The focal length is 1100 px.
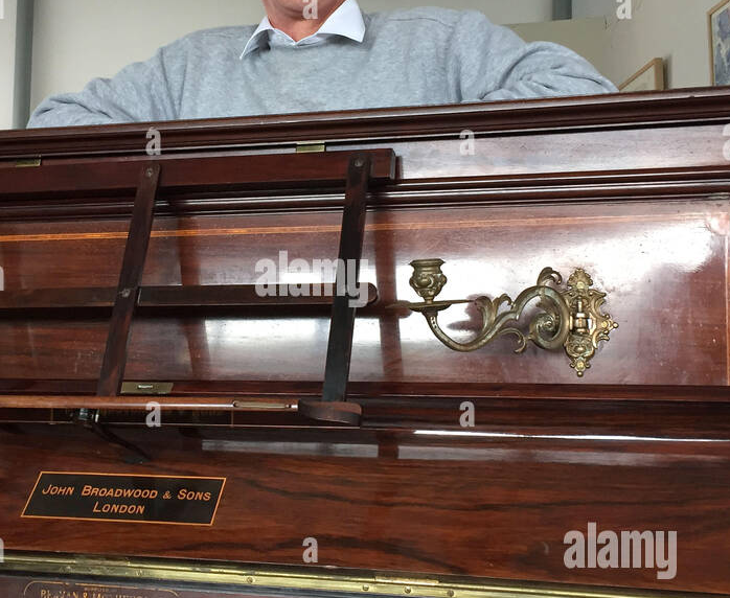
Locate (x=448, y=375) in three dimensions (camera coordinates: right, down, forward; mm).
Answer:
(125, 117, 1662)

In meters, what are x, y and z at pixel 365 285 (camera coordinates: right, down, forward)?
(0.00, -0.02, 1.69)

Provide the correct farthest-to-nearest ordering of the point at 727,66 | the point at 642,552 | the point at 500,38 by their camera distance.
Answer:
the point at 727,66
the point at 500,38
the point at 642,552

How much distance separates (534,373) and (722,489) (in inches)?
12.4

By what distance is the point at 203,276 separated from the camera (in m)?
1.80

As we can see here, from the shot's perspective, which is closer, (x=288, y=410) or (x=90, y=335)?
(x=288, y=410)

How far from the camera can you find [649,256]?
1632 mm

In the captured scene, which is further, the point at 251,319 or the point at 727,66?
the point at 727,66

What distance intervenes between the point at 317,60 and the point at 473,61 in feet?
1.17

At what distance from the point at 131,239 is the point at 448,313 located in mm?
503

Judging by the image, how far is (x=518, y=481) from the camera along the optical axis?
1.50m

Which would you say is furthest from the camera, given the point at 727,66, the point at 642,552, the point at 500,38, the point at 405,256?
the point at 727,66

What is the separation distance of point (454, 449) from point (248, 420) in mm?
302

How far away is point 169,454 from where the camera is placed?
1674 mm

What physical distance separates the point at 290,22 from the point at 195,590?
4.78ft

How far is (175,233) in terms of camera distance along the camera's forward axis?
1.83 m

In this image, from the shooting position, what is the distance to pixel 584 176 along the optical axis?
1.65 m

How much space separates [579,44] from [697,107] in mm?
4902

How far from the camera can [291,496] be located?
1581mm

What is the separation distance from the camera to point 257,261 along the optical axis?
5.83 ft

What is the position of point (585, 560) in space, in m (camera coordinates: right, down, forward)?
(0.28, 0.34, 1.42)

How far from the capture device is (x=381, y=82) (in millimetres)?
2289
